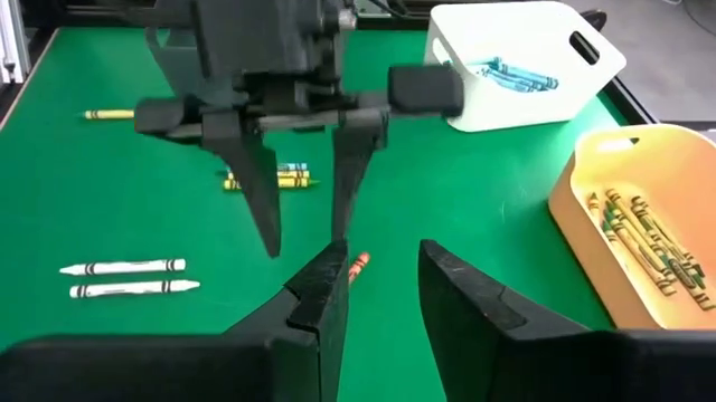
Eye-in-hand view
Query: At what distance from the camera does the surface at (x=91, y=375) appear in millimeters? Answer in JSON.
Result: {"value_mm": 34}
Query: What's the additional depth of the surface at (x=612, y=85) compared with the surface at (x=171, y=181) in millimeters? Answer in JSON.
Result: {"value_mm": 138}
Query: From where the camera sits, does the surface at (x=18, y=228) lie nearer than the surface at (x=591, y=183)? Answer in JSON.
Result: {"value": true}
